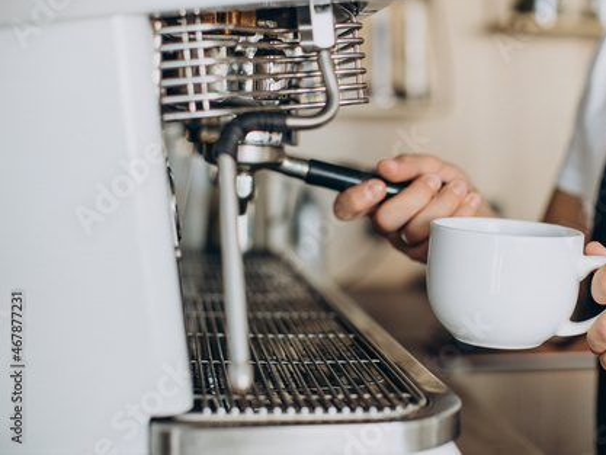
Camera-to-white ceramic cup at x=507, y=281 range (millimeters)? 731 millimeters.
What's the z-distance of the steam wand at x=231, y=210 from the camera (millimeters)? 665 millimeters.
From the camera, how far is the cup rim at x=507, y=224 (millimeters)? 851 millimeters.
